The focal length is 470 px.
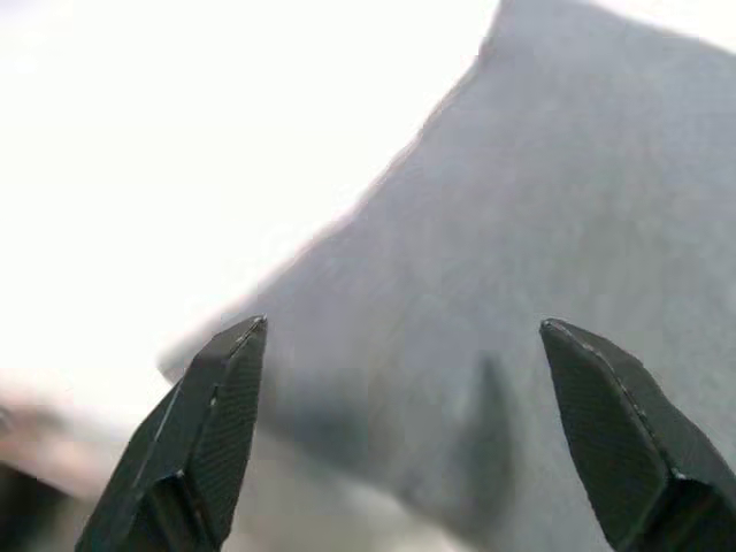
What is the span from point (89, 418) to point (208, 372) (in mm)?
174

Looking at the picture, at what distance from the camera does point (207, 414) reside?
75mm

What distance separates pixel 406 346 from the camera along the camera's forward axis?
0.17m

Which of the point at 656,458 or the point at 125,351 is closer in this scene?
the point at 656,458

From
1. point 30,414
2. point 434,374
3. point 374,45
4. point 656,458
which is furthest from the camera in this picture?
point 374,45

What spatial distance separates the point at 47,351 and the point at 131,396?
52 mm

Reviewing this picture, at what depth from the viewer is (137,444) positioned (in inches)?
2.81

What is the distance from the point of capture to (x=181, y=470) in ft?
0.22

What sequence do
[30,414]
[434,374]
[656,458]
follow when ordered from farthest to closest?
[30,414] → [434,374] → [656,458]

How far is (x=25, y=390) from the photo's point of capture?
0.720ft

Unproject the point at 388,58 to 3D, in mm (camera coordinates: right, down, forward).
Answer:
(16, -169, 374)

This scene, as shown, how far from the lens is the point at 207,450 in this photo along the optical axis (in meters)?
0.07

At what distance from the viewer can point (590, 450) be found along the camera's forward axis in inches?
3.47

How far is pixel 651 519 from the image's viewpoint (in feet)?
0.23

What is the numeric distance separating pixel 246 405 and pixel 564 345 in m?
0.07

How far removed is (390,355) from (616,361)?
90 mm

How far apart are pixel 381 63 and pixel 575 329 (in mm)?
321

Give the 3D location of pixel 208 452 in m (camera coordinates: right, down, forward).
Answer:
(-0.025, 0.029, 0.073)

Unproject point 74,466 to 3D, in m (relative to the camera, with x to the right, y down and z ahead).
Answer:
(-0.136, 0.091, 0.215)

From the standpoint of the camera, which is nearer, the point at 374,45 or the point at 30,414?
the point at 30,414

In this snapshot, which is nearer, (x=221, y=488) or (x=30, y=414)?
(x=221, y=488)

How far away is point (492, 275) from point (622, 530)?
112mm

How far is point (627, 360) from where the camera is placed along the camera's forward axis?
87 millimetres
